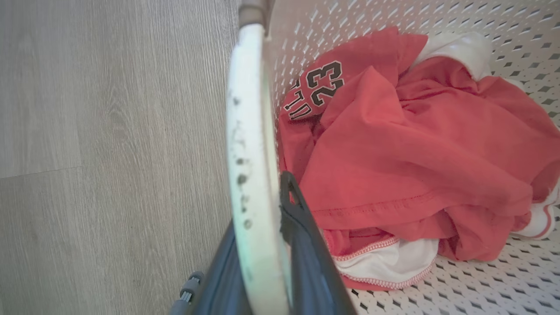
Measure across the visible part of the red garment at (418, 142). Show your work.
True span ≈ 16.5 cm
Endpoints: (415, 239), (423, 35)
Span in pixels = √((423 − 415)² + (239 − 35)²) = 204 px
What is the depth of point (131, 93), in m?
0.364
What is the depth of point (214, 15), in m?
0.384
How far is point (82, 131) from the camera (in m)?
0.356
